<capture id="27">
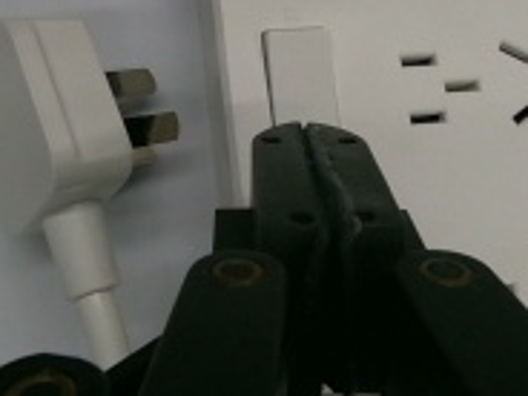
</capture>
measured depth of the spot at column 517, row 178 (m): 0.13
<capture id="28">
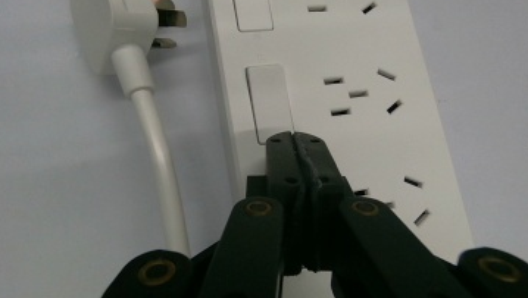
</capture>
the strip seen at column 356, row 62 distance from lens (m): 0.13
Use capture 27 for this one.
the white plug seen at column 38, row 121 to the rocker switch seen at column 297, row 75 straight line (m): 0.05
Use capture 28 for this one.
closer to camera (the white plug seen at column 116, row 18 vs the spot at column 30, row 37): white plug seen at column 116, row 18
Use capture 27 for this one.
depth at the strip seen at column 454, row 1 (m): 0.14
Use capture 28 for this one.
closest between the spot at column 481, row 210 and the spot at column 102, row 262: spot at column 102, row 262
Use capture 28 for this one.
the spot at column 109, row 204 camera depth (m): 0.12
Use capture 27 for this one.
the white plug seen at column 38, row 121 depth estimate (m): 0.11
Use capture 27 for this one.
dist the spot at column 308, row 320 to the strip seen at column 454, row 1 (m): 0.09
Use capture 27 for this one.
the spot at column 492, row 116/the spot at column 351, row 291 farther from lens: spot at column 492, row 116
